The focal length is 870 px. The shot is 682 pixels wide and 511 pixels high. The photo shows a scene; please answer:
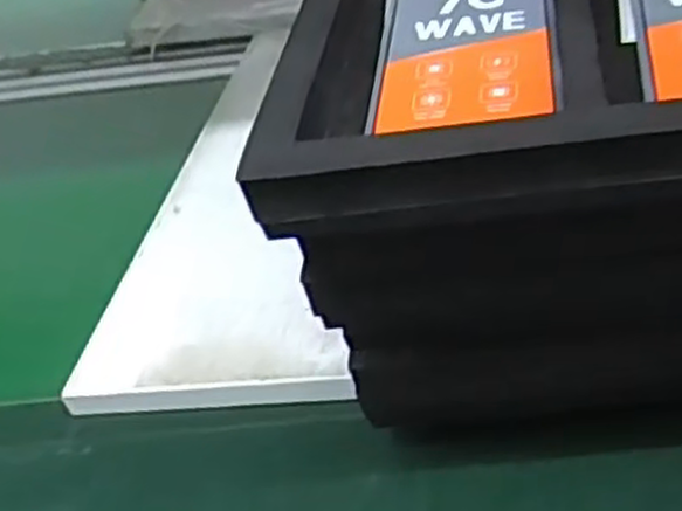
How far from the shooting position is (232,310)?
0.57 metres

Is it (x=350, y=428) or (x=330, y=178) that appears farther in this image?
(x=350, y=428)

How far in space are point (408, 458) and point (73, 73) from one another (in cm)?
66.7

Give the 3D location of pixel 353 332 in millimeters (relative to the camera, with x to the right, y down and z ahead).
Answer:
(7, 37, 417)

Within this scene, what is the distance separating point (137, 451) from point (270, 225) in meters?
0.24

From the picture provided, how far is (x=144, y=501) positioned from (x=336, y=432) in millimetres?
109

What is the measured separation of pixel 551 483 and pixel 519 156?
203 mm

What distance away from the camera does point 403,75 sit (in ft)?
1.23

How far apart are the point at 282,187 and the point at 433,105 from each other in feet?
0.23

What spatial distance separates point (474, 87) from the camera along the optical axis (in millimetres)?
355

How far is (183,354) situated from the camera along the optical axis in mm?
552

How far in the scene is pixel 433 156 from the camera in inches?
12.26

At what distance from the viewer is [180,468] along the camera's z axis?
0.51 metres

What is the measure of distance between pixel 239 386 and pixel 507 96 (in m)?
0.26

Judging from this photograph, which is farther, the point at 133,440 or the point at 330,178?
the point at 133,440

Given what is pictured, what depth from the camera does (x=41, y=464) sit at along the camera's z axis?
540 mm

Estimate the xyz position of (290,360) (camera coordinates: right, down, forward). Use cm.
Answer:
(-2.7, 6.2, 52.5)

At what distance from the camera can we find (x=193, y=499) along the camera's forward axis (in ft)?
1.62

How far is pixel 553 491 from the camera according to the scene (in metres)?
0.43

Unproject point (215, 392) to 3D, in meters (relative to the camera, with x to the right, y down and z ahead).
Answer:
(-0.070, 0.080, 0.528)
